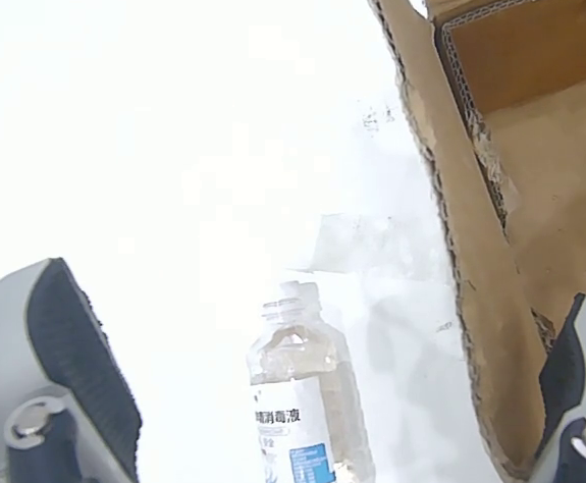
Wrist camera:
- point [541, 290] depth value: 13.3 in
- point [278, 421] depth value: 12.2 in
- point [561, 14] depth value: 9.3 in
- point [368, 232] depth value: 14.6 in
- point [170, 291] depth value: 15.7 in
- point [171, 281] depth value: 15.7 in
